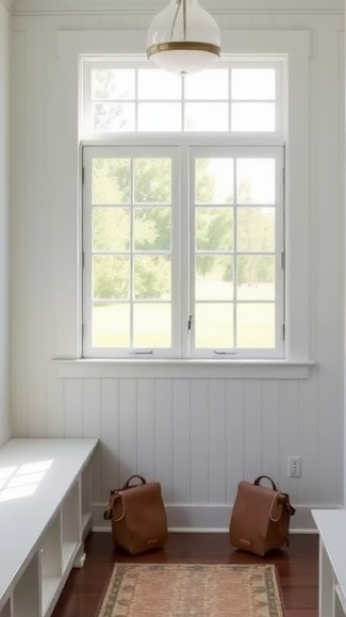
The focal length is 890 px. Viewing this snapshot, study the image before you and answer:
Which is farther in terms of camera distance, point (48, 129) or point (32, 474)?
point (48, 129)

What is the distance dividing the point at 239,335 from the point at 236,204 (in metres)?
0.71

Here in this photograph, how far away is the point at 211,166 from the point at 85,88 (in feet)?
2.67

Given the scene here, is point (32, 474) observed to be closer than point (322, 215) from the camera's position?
Yes

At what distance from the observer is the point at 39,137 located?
188 inches

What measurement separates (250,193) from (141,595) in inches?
85.8

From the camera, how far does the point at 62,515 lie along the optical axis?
390 cm

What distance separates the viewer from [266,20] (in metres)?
4.76

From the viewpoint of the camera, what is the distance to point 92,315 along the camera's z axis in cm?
491

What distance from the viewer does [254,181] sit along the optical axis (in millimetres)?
4837

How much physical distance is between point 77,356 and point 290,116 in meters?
1.71

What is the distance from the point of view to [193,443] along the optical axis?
15.7 ft

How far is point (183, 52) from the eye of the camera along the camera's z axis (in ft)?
10.1

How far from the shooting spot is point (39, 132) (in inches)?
188

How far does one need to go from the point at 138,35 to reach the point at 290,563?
2820mm

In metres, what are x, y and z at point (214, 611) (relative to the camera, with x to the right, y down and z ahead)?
(0.17, 1.24, 3.68)

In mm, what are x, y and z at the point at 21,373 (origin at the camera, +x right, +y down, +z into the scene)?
(-821, 352, 4823)

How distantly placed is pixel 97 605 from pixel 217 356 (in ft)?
5.20

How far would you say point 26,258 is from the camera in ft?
15.8

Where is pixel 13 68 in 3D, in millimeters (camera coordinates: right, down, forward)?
(-859, -1288, 4767)
